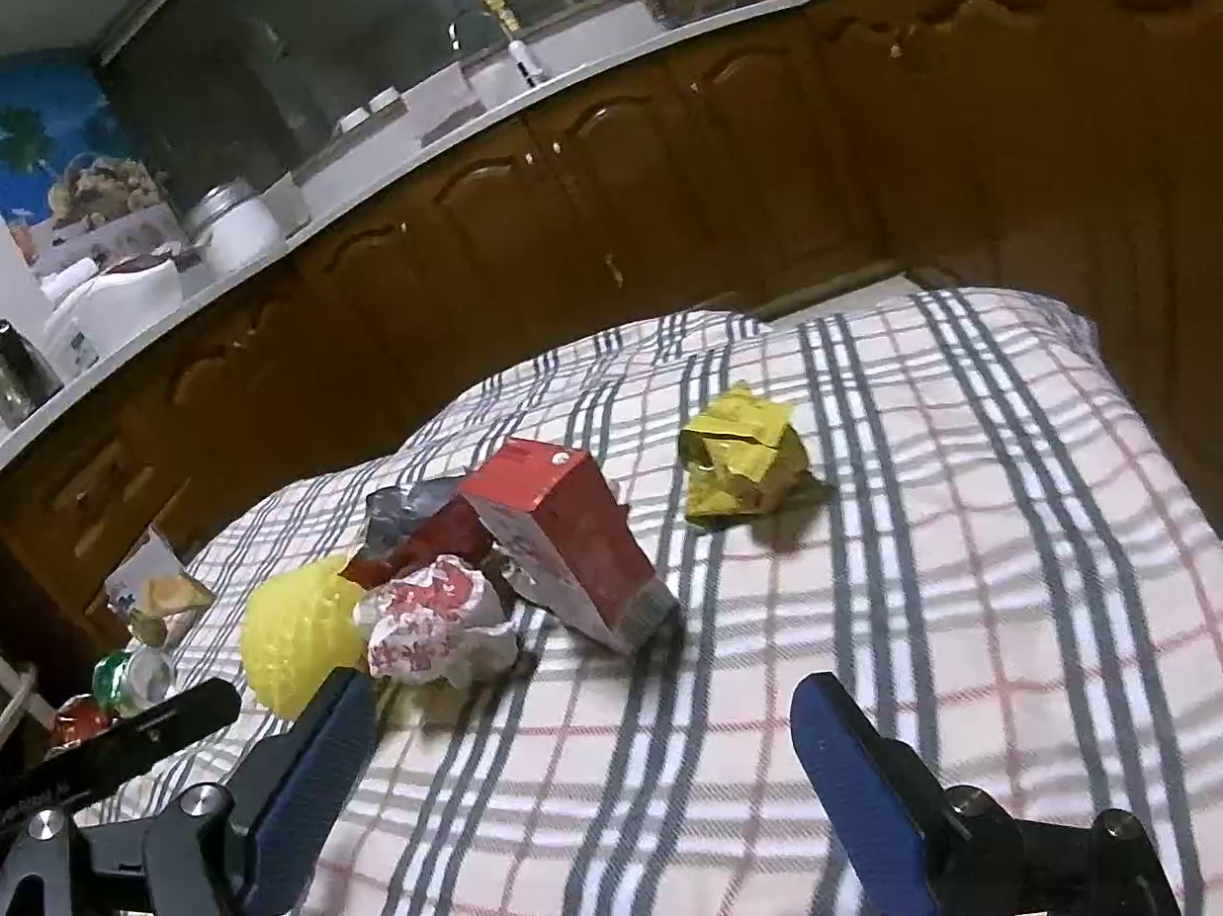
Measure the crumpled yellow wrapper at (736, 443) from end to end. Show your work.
True size ≈ 5.9 cm
Edges: (724, 392), (754, 521)
Size in the image = √((754 − 724)² + (521 − 392)²) = 132 px
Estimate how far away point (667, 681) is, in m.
0.22
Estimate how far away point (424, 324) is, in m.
1.49
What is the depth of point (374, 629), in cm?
26.5
